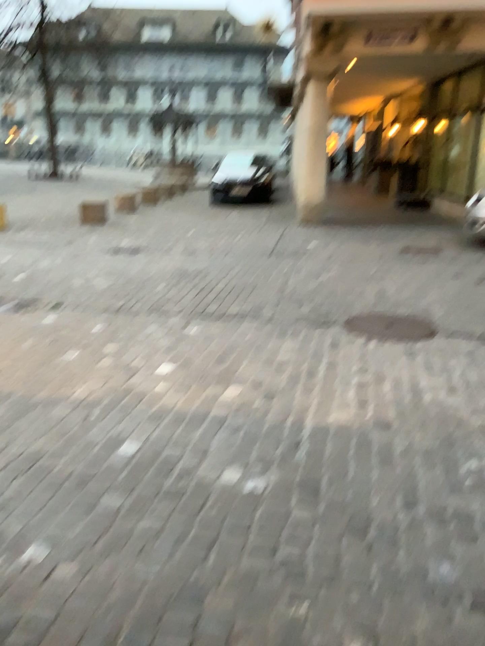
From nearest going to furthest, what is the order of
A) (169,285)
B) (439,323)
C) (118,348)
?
1. (118,348)
2. (439,323)
3. (169,285)

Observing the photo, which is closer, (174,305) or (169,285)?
(174,305)

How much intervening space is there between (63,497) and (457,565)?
1468 mm

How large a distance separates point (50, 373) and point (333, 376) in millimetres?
1753

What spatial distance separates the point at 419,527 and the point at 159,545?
3.14 feet

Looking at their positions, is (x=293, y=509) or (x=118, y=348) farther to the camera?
(x=118, y=348)

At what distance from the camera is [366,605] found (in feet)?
5.30

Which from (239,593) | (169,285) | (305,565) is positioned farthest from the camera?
(169,285)

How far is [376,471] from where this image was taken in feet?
7.62

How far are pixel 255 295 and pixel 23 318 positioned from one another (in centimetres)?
192

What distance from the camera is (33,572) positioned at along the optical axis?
1.70m

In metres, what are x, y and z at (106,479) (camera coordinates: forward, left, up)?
(2.24, 0.57, -0.68)

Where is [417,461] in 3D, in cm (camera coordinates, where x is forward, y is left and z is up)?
(239, -78, -65)

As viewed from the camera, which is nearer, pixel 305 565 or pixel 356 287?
pixel 305 565

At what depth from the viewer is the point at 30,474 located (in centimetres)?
227

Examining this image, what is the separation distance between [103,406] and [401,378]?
70.5 inches

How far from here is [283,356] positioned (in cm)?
363

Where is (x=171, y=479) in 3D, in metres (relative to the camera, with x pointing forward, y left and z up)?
(2.24, 0.29, -0.69)

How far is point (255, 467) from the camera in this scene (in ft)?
7.66

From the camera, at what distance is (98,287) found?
478cm

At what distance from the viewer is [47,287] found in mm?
4758

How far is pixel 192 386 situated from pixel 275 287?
1.90m

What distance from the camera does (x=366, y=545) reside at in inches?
74.4
